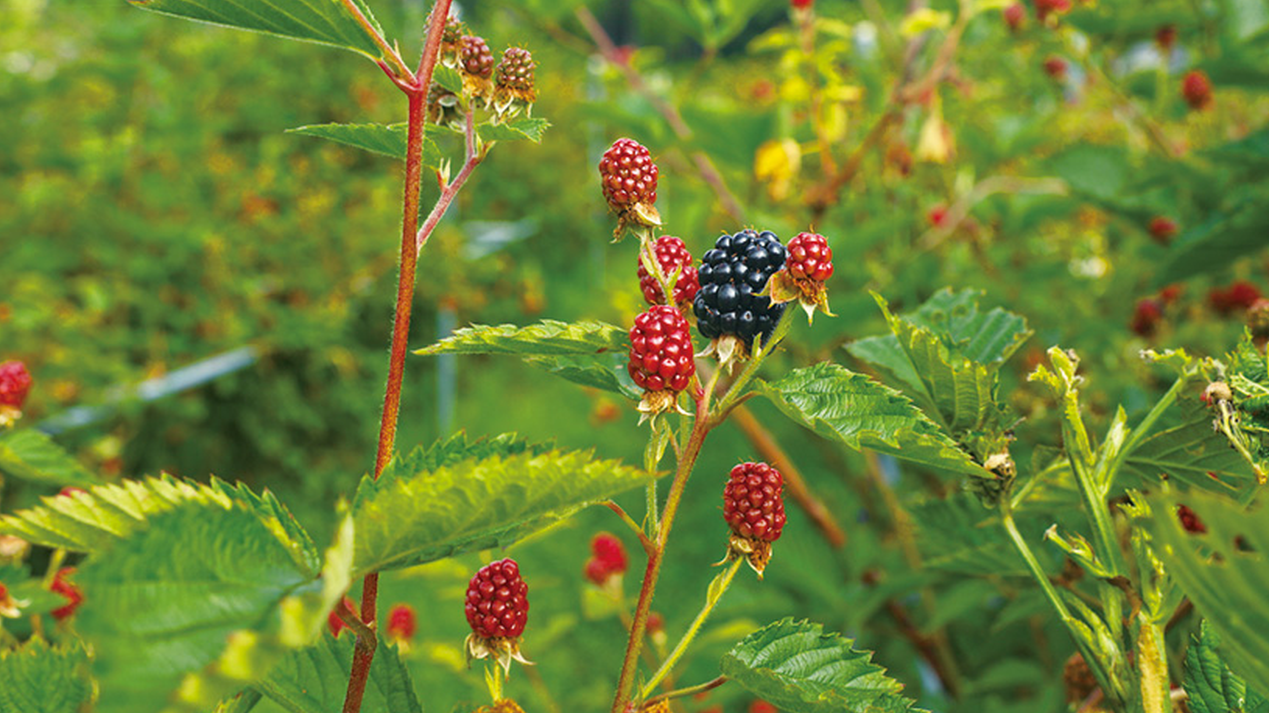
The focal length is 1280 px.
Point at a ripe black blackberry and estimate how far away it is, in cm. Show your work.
Location: (738, 287)
Opposite edges: (729, 337), (752, 231)
Apparent size = sqrt((752 - 729)^2 + (337 - 231)^2) = 108 px
True size: about 2.3 cm
Distance = focal length * true size / apparent size = 1280 * 2.3 / 108 = 27.3 cm
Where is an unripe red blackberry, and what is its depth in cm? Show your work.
Location: (754, 512)
Opposite edges: (754, 464), (754, 570)
Apparent size = 570 - 464 = 106 px
True size: about 2.2 cm
Distance = focal length * true size / apparent size = 1280 * 2.2 / 106 = 26.6 cm
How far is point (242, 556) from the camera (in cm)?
20.6
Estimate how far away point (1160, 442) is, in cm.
28.7
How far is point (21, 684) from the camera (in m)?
0.31
